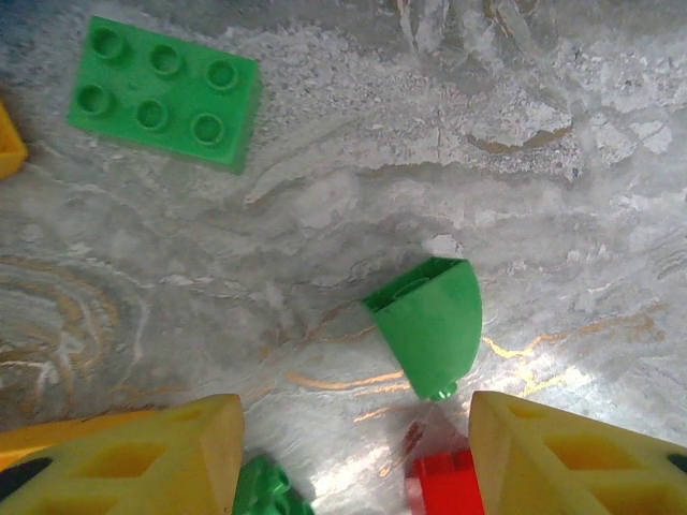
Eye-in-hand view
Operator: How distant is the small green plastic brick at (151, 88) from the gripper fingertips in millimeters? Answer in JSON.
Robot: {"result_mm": 105}
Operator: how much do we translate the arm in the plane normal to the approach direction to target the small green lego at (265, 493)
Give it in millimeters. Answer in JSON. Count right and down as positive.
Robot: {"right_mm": -27, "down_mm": 47}
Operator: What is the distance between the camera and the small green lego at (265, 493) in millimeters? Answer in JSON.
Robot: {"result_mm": 126}
